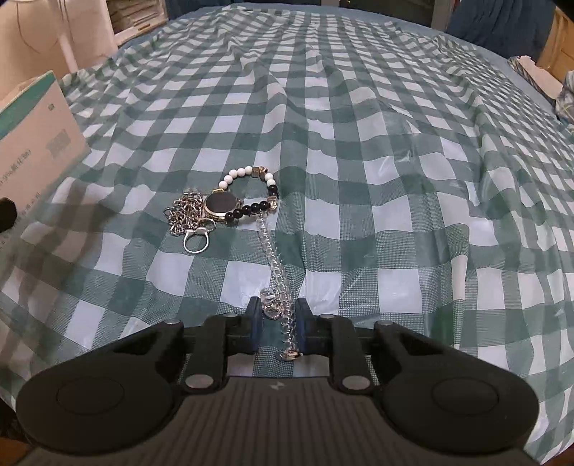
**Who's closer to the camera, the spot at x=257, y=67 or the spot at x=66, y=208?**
spot at x=66, y=208

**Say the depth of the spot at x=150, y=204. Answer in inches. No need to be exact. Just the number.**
8

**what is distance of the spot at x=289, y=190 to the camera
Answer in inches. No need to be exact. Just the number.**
9

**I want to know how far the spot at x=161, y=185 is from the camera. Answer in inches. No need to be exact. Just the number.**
9

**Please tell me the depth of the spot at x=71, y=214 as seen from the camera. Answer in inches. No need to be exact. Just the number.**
8

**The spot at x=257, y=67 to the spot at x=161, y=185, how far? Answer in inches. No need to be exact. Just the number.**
10

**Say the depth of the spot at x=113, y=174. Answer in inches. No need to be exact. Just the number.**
9

